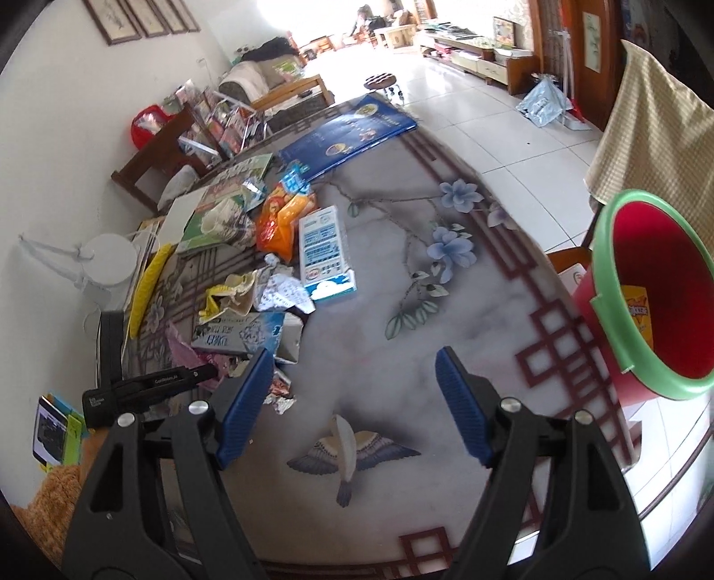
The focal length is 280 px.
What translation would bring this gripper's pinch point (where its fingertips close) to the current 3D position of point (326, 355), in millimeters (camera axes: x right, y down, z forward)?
(-31, 44, 155)

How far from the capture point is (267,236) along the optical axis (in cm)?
37.3

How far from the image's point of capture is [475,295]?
0.263 metres

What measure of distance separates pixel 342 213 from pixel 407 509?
0.371m

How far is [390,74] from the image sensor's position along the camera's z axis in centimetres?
197.6

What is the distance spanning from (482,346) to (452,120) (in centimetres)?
202.4

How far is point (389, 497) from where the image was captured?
0.618 ft

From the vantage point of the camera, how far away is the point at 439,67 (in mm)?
2395

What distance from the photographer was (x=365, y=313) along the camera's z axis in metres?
0.294

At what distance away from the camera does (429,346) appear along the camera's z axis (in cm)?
25.4

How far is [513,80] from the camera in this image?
1.595 m

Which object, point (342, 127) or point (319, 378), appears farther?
point (342, 127)

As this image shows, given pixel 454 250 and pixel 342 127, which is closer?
pixel 454 250

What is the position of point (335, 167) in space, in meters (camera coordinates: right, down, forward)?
(-0.034, -0.197, 0.455)

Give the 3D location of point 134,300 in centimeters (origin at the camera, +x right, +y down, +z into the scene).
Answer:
(-46.3, 4.2, 43.9)

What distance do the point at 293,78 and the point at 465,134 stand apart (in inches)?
81.51

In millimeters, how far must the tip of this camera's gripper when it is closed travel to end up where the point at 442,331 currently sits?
153

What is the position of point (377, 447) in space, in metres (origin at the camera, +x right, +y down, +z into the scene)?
(0.020, 0.154, 0.219)

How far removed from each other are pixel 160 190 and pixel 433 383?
1155 mm

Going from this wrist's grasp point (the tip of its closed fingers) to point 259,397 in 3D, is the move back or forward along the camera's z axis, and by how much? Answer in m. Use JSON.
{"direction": "back", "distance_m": 0.036}

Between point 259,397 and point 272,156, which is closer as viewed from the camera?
point 259,397

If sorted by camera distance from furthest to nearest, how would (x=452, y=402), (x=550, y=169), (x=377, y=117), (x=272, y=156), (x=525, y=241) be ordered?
(x=550, y=169) > (x=272, y=156) > (x=377, y=117) > (x=525, y=241) > (x=452, y=402)

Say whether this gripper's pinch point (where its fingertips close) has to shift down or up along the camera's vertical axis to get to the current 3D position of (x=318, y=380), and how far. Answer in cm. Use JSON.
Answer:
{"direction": "down", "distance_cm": 6.8}

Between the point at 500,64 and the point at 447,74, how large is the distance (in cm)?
78.7

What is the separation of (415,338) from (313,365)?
0.111 meters

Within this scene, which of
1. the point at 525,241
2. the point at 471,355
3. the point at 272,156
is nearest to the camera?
the point at 471,355

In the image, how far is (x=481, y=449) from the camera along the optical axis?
62 millimetres
